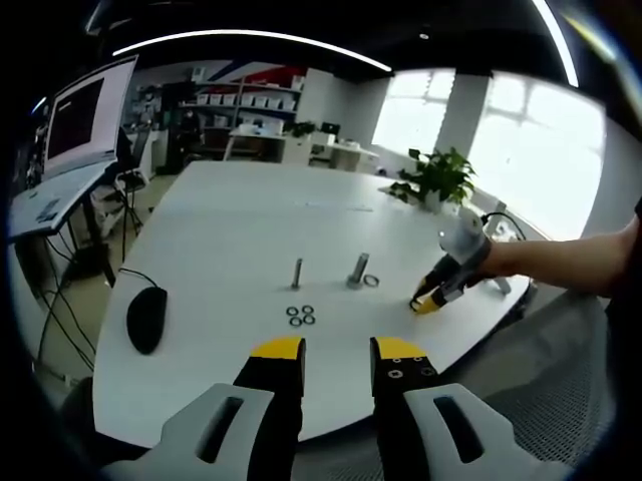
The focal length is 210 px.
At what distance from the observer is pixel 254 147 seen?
4.383m

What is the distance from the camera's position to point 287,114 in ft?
15.246

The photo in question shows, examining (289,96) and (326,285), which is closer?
(326,285)

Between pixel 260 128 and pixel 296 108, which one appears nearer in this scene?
pixel 260 128

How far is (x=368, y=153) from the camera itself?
10.628 ft

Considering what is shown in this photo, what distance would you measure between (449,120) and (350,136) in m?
2.977

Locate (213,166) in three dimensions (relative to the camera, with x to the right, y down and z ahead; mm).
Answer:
(-593, -379, 868)

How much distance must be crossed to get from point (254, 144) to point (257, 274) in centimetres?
497.2

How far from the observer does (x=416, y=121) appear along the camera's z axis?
10.042 ft

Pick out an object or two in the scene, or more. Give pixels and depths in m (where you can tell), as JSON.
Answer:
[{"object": "thick stud", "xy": [358, 271], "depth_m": 0.381}, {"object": "black mouse", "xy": [146, 319]}, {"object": "monitor", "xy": [80, 115]}, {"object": "plant", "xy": [438, 175], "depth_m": 0.921}]

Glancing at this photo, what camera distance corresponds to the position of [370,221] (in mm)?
682

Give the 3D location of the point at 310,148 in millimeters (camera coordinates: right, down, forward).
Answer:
(-361, -1446, 2977)

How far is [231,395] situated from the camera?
5.2 cm

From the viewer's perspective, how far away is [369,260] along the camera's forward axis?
1.603ft

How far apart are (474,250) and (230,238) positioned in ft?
1.532

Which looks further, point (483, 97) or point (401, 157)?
point (401, 157)

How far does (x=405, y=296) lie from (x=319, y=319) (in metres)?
0.191

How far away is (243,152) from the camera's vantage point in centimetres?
429.1
